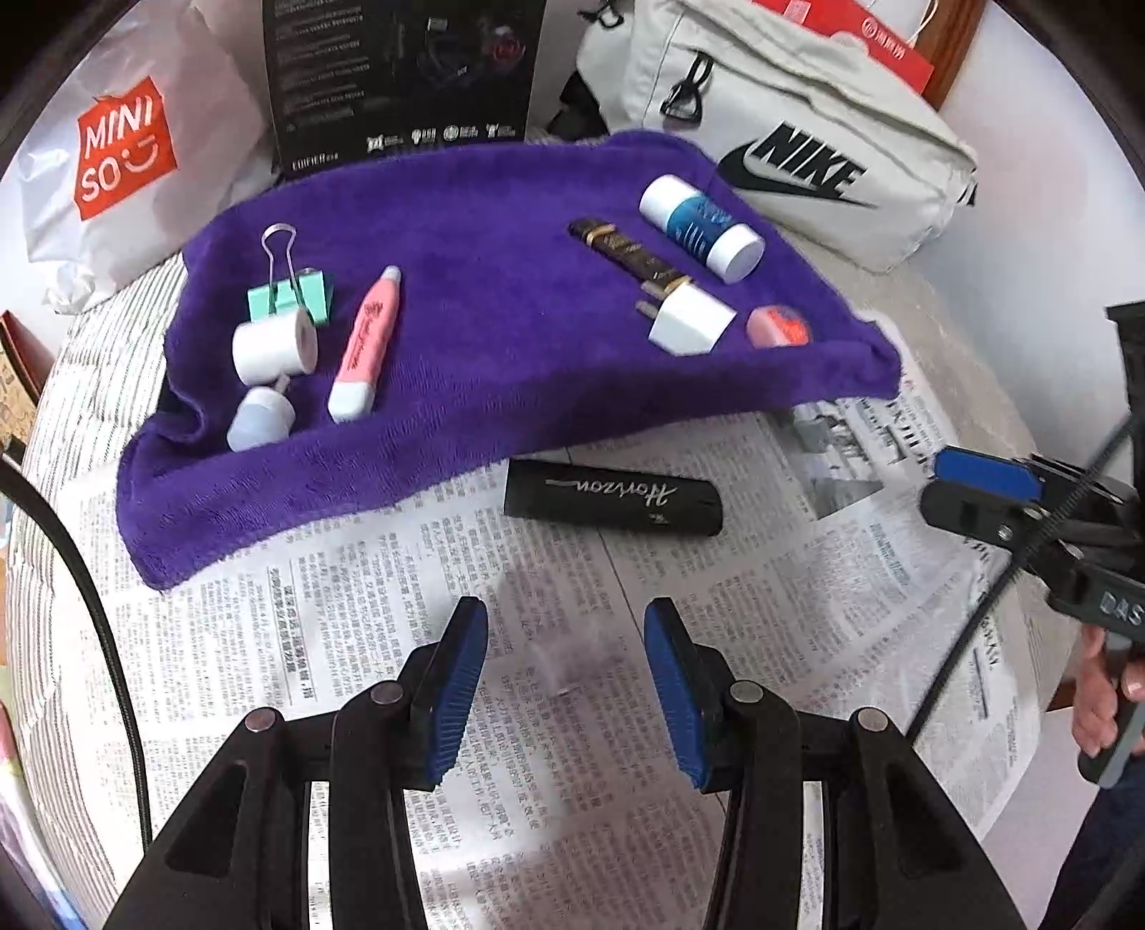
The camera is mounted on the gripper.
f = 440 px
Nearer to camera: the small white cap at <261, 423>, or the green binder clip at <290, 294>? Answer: small white cap
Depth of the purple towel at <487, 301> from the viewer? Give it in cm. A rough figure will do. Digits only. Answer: 19
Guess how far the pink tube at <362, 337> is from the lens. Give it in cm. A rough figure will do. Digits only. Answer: 16
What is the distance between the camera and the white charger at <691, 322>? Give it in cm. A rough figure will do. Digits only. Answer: 17
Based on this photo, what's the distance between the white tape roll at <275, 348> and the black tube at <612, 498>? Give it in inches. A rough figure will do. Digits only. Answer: 6
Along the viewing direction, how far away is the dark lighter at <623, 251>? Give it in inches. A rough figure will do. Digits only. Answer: 8
